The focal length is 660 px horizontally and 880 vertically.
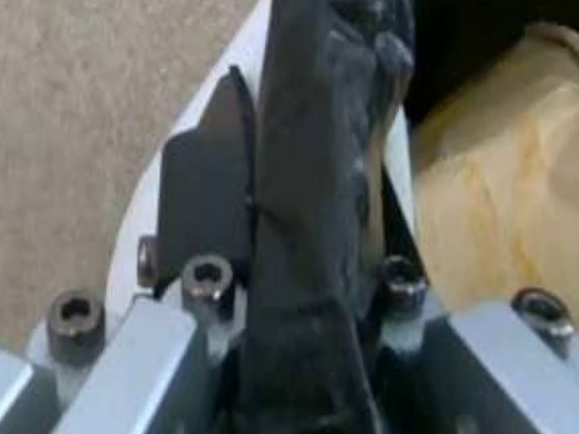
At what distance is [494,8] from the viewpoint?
0.221 metres

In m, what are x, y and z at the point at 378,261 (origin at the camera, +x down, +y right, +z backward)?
(0.005, 0.013, -0.104)

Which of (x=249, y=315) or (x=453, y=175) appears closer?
(x=249, y=315)

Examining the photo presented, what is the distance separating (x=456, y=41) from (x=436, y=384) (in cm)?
14.8

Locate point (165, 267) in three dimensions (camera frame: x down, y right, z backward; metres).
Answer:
(0.006, -0.019, -0.103)

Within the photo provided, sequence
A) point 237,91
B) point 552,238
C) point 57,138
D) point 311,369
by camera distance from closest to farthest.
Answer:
point 311,369 → point 237,91 → point 552,238 → point 57,138

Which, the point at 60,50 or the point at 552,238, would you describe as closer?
the point at 552,238

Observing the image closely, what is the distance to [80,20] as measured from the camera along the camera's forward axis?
0.507 m

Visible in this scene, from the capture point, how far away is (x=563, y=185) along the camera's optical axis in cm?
21.0

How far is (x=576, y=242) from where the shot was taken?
0.207 metres

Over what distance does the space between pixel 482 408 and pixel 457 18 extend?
15.2 centimetres

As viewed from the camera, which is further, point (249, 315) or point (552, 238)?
point (552, 238)

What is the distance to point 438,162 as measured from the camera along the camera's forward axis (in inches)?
9.00

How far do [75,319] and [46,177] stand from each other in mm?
395

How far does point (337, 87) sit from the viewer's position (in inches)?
3.96

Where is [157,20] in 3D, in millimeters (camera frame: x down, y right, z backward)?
(-123, -110, -536)

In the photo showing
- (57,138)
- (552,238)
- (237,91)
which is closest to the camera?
(237,91)

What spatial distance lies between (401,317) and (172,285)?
3.4 cm

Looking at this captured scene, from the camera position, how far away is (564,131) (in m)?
0.211

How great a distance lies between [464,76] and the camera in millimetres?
237

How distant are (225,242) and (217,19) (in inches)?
18.67

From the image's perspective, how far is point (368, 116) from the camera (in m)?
0.102
